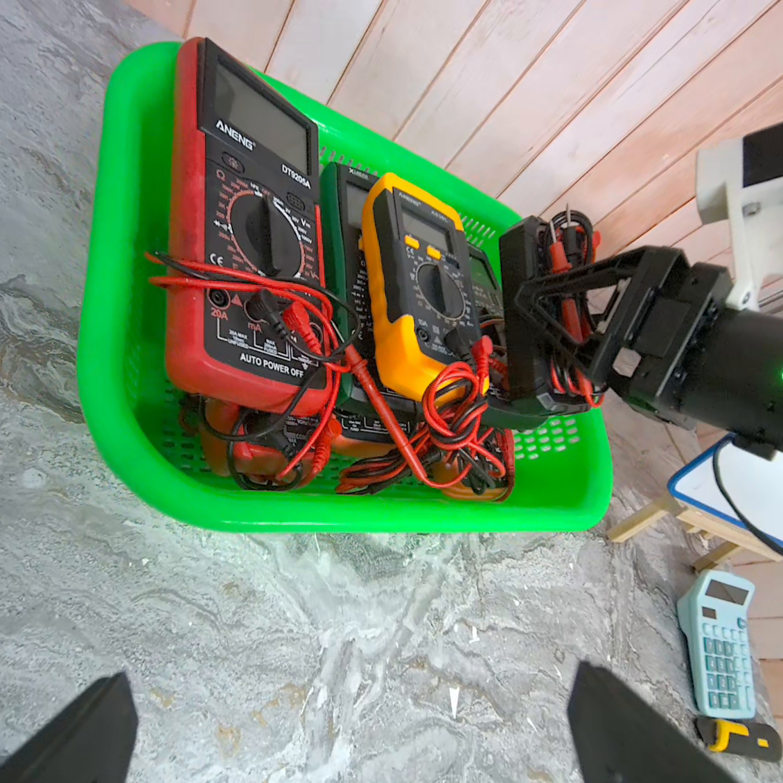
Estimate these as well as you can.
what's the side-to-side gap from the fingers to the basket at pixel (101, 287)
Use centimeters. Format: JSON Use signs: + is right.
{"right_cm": -10.4}
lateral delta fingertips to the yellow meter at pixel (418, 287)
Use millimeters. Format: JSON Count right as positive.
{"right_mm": 37}
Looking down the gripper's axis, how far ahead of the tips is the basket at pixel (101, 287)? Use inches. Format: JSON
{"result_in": 5.3}
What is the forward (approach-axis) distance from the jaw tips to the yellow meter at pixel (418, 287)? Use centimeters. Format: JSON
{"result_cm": 20.0}
